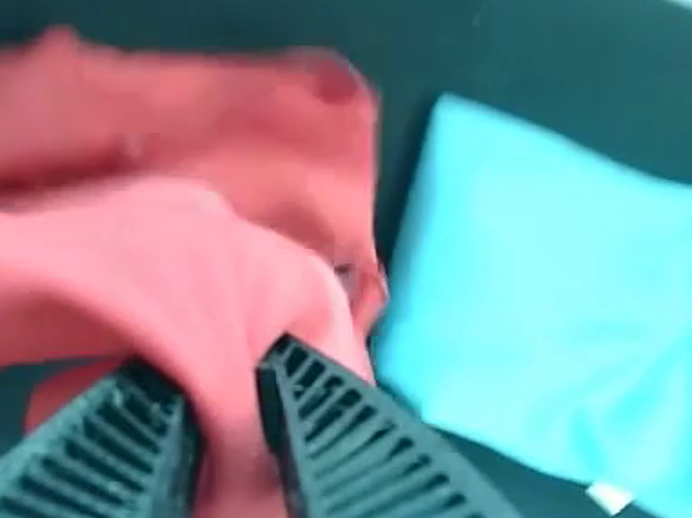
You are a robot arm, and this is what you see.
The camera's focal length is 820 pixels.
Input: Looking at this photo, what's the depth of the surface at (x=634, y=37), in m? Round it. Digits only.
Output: 0.42
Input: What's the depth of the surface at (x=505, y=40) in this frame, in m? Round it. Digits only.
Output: 0.39
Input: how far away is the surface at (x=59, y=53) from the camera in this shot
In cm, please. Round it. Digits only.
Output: 30
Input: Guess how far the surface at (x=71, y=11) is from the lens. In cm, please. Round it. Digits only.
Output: 34
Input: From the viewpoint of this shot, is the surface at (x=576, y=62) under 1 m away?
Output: Yes
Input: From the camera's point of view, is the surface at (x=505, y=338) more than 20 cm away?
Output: Yes
